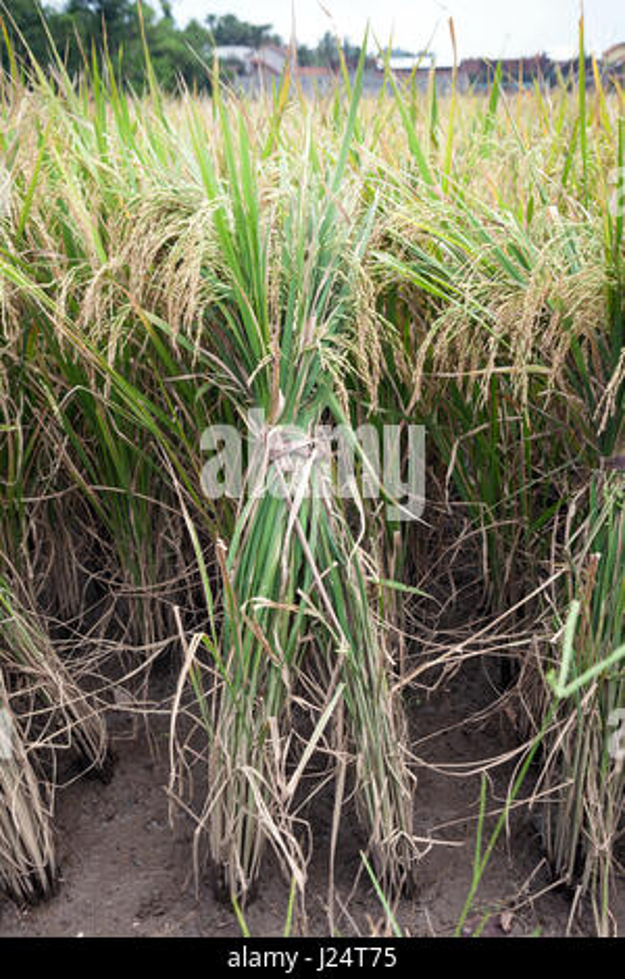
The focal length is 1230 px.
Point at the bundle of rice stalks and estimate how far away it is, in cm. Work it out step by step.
Position in the image: (294, 532)
Edges: (244, 126), (301, 888)
Apparent size = √((301 - 244)² + (888 - 126)²) = 764 px
True size ≈ 95.0 cm
Distance = focal length · true size / apparent size = 1230 · 95.0 / 764 = 152.9 cm
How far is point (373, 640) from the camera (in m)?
1.519
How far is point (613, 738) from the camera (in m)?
1.503
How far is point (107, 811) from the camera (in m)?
1.723
